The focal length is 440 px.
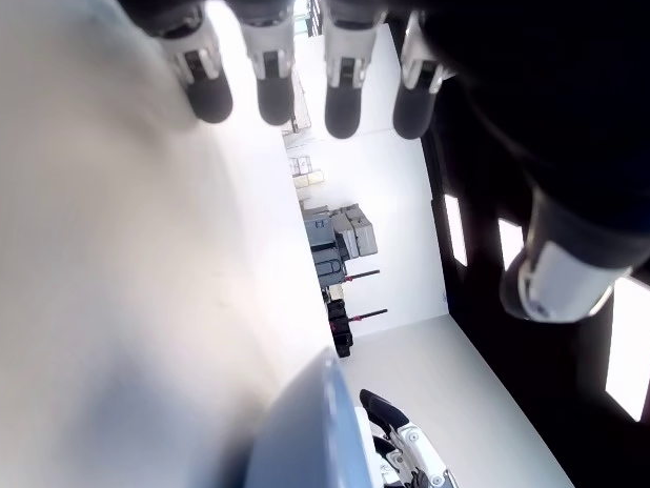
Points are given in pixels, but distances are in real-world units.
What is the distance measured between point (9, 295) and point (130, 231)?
0.112 ft

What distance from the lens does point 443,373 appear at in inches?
134.57

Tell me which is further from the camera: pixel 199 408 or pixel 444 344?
pixel 444 344

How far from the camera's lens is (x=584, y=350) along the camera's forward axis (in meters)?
2.250

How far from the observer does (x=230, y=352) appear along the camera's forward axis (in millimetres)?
113

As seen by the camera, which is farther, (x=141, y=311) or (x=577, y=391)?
(x=577, y=391)

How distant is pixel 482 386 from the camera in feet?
10.507

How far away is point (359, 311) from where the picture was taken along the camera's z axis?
13.440 feet

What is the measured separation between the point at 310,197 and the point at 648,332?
289.4 centimetres

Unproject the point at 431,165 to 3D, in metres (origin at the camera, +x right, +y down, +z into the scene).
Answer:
(0.943, -0.695, 3.770)

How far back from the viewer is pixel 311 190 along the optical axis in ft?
12.423

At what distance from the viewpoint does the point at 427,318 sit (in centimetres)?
417.8

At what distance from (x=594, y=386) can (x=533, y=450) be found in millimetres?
664

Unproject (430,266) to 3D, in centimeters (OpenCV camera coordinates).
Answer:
(99.1, 20.9, 404.9)

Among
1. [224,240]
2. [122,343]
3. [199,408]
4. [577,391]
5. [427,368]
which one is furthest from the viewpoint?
[427,368]

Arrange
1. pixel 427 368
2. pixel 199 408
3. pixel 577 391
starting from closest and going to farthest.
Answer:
pixel 199 408, pixel 577 391, pixel 427 368

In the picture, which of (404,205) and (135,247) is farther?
(404,205)

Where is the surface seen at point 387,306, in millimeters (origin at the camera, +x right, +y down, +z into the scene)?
(591, 589, 4110)

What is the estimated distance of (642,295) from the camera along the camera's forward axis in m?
1.758

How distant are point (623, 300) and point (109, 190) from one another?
253.0 centimetres

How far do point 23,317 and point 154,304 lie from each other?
0.117 feet

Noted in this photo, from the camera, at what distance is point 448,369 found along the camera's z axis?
3.456 m

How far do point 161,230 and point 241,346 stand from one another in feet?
0.167
